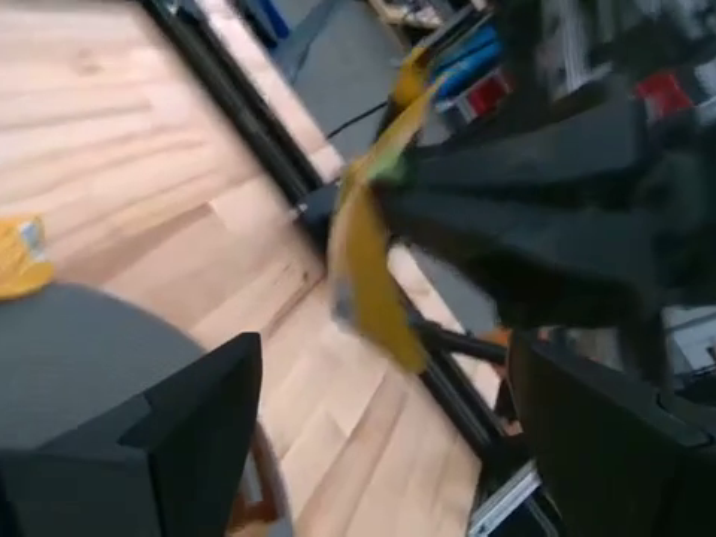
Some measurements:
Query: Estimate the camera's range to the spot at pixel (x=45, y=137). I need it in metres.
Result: 0.391 metres.
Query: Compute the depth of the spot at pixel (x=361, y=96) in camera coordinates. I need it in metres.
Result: 3.302 metres.
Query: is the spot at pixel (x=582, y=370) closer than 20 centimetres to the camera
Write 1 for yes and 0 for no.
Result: 1
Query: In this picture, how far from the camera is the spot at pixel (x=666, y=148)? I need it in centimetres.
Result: 14.8 centimetres.
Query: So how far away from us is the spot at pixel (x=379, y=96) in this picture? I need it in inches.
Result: 140.0 inches.
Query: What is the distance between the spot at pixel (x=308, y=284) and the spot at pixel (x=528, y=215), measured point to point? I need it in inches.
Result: 17.3 inches.
